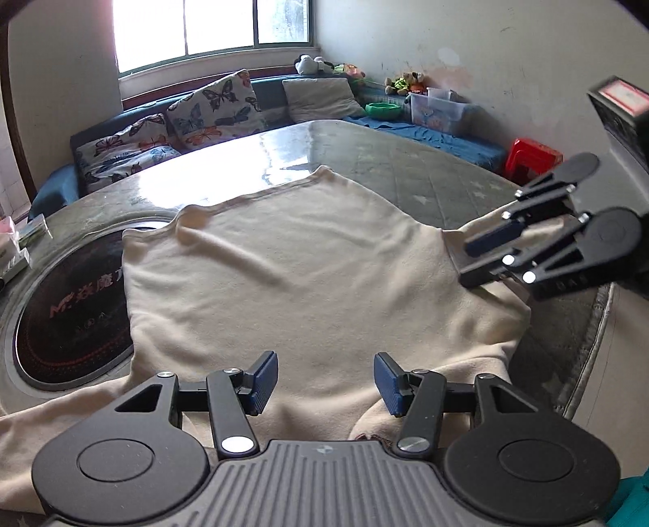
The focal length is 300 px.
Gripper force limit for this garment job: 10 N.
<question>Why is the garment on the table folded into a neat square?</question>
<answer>It isn't folded into a neat square; it is spread out loosely with a sleeve stretched to one side.</answer>
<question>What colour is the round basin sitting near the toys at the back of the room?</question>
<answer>Bright green</answer>
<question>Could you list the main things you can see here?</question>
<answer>A cream garment on a covered table, black robot grippers, a sofa with cushions, soft toys, a green basin, a clear plastic bin and a red stool.</answer>
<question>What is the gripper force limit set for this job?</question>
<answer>The gripper force limit is 10 N.</answer>
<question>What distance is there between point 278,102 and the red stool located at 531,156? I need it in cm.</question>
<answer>approx 183 centimetres</answer>
